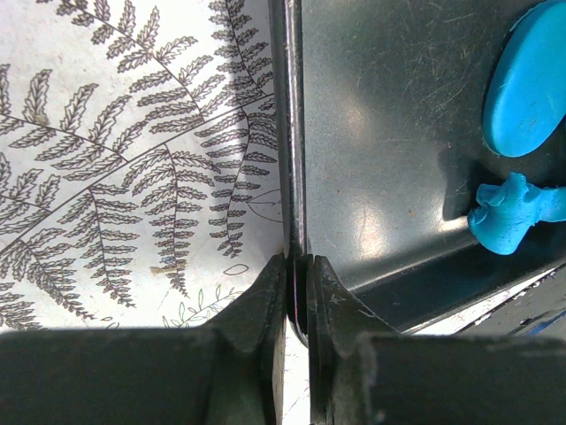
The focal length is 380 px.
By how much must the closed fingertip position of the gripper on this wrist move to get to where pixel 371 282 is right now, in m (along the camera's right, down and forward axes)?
(0.035, 0.013, 0.030)

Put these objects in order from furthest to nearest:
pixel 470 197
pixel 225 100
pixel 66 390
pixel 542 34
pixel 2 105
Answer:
pixel 470 197 > pixel 542 34 > pixel 225 100 > pixel 2 105 > pixel 66 390

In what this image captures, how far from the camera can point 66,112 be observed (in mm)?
100

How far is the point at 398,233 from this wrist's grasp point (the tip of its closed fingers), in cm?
5.2

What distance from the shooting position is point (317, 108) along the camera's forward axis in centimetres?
12.6

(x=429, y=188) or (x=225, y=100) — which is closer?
(x=225, y=100)

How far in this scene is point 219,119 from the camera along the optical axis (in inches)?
4.55

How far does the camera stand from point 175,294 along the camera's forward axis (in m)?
0.14

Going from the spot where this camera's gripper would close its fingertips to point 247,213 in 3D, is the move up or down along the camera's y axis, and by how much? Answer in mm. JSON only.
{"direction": "up", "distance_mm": 20}

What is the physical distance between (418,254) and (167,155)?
0.427 ft

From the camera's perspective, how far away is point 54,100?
0.319ft

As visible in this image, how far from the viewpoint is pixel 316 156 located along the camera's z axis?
0.13 metres

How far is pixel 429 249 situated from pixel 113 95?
0.506 feet

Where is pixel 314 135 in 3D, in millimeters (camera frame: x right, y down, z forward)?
(11, -26, 130)

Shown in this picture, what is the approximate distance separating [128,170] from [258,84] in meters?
0.05

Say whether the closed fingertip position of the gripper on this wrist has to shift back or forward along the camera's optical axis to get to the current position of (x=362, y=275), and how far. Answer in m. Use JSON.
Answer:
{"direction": "forward", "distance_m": 0.026}

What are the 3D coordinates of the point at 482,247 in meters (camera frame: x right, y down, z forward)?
(0.109, 0.019, 0.199)

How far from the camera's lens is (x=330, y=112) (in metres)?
0.13

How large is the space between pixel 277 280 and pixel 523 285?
219 mm

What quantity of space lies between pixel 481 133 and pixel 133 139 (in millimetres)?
142

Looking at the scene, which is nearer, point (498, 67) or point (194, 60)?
point (194, 60)

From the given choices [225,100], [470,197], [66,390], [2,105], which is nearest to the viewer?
[66,390]

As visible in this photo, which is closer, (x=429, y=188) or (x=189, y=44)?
(x=189, y=44)

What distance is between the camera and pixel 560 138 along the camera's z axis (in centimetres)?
19.1

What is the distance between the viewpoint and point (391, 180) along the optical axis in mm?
155

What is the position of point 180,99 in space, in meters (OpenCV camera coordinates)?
(-0.028, -0.032, 0.109)
